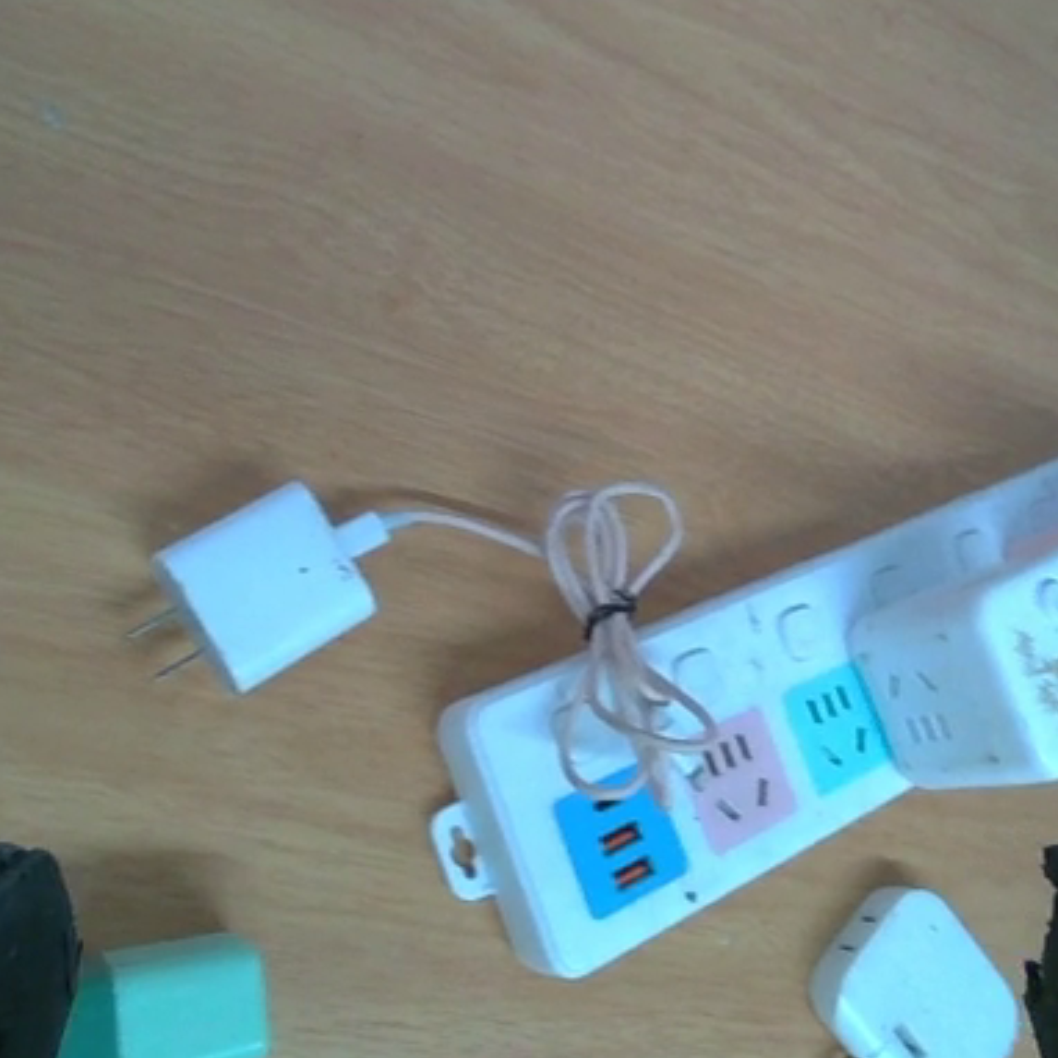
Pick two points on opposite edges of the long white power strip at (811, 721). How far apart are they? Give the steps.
Physical size ~ 7.8 cm
Edge pixels: (756, 584), (852, 820)
Apparent size = sqrt((852 - 756)**2 + (820 - 584)**2) = 255 px
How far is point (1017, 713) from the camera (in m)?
0.292
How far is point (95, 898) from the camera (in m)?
0.268
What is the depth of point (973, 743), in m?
0.307
